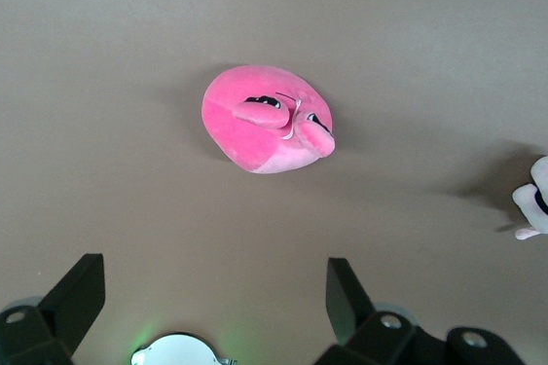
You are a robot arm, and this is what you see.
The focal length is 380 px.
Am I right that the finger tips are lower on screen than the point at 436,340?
no

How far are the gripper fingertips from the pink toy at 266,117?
~0.271 meters

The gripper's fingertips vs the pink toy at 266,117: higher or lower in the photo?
lower

